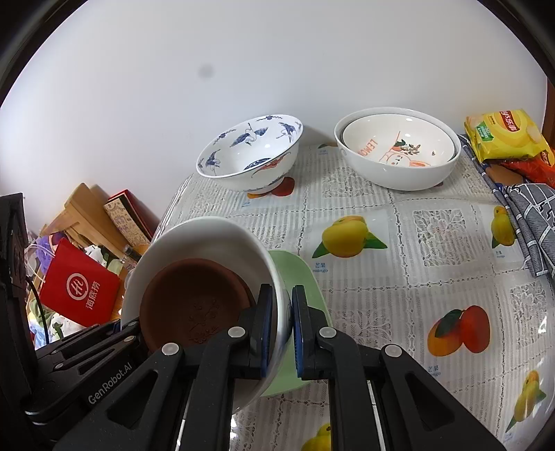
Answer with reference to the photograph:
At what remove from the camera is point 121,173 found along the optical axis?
1.667ft

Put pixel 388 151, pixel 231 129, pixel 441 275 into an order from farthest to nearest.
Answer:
pixel 231 129, pixel 388 151, pixel 441 275

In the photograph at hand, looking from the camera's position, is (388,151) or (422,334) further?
(388,151)

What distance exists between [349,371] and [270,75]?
0.411 metres

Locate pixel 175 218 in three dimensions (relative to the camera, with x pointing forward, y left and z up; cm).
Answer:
(38.5, 20.9, 3.6)

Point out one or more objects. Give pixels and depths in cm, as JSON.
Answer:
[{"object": "white bowl", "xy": [208, 232], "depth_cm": 14.0}]

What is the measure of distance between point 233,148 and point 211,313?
1.099ft

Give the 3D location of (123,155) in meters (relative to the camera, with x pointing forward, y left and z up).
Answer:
(0.456, 0.454, 0.232)

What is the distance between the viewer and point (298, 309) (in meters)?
0.092

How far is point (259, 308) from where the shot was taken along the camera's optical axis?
9.4 centimetres

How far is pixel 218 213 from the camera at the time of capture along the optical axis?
13.87 inches

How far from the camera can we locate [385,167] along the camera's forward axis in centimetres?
21.9

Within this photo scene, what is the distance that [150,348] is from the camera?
94 mm

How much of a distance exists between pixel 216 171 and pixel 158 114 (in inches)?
9.16

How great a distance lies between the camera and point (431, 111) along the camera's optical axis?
28.7 centimetres

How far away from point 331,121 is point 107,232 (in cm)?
81.4

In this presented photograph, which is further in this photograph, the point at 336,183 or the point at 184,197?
the point at 184,197

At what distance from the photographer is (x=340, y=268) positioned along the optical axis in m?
0.232
